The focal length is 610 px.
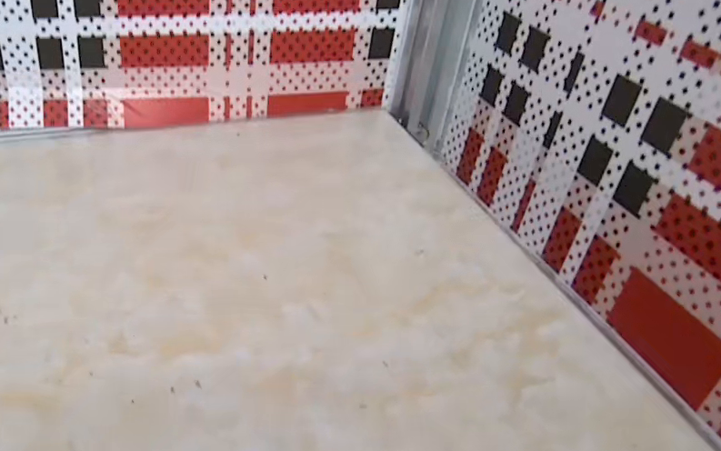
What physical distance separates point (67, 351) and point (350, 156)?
0.23 meters

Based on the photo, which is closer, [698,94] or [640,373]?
[640,373]

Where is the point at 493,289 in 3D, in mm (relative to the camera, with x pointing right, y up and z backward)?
(61, -32, -332)

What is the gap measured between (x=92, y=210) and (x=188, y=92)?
172 millimetres

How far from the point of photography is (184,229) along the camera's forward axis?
33.1cm

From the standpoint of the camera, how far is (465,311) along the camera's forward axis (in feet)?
1.03

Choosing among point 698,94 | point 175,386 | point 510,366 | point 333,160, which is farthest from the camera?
point 333,160

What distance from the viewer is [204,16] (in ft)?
1.51

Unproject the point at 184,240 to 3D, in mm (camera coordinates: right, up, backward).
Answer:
(-95, -7, -323)

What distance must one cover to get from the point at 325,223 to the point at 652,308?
177 millimetres

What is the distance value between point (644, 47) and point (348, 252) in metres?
0.18

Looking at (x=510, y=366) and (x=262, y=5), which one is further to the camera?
(x=262, y=5)

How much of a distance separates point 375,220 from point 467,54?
0.645 feet

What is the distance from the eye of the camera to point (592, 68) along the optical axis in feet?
1.35

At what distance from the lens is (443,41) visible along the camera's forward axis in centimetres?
51.0

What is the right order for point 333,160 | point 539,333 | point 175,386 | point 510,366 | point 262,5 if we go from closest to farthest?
1. point 175,386
2. point 510,366
3. point 539,333
4. point 333,160
5. point 262,5

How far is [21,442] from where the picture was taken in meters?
0.20

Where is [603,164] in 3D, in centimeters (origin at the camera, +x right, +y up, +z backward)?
(12.9, 2.8, -40.7)

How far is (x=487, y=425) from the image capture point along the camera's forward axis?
25.8 cm

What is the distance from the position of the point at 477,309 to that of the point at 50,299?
20.5 centimetres

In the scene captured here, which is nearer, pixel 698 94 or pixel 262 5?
pixel 698 94

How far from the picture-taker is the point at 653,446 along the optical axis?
0.873 feet

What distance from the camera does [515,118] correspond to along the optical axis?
47.2 centimetres
